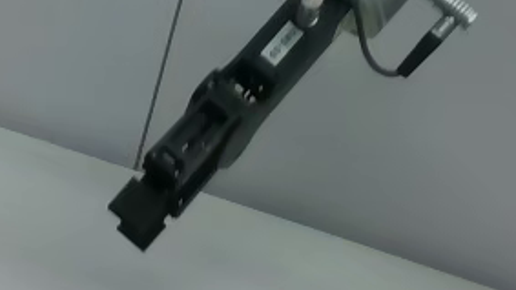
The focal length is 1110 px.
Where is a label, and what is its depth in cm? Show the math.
Position in the image: (288, 35)
Edges: (267, 61), (296, 26)
Apparent size = sqrt((296 - 267)^2 + (61 - 26)^2) = 45 px
True size ≈ 2.1 cm
Depth = focal length * true size / apparent size = 1110 * 2.1 / 45 = 51.8 cm
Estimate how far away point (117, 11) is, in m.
0.840
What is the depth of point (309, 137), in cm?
82.8
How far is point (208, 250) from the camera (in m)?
0.717
